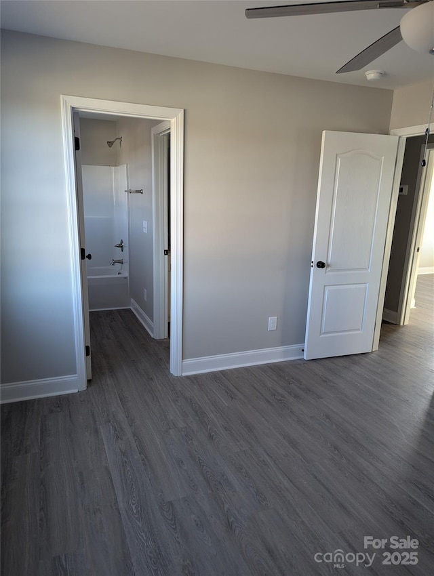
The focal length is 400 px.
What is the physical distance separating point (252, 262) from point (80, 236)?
57.8 inches

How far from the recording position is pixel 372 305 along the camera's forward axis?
4.00 m

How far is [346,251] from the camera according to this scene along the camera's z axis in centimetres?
374

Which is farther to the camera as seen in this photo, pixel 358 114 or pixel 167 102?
pixel 358 114

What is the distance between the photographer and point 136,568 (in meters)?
1.71

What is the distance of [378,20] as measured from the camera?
85.5 inches

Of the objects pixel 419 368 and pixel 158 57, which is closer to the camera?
pixel 158 57

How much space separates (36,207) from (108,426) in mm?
1594

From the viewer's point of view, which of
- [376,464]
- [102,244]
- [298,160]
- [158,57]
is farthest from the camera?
[102,244]

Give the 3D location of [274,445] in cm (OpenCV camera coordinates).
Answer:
(38, 102, 258)

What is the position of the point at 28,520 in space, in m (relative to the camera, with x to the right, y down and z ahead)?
(-0.92, 1.13, 1.94)

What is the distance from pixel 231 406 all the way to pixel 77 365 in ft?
4.07

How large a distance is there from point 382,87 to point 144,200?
2.63 meters

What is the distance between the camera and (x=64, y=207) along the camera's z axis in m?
2.83

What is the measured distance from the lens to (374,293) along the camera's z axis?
13.0 feet

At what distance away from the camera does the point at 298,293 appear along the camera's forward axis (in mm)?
3822

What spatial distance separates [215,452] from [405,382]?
2.00 meters

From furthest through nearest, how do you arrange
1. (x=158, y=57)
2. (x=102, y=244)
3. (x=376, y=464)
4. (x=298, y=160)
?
(x=102, y=244) > (x=298, y=160) > (x=158, y=57) > (x=376, y=464)

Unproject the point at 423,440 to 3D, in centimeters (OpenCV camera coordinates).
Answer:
(140, 103, 270)

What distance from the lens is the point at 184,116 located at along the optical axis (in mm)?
3066

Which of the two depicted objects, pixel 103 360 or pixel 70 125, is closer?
pixel 70 125

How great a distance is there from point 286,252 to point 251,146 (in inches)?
38.8

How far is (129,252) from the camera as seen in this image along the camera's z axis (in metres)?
5.40
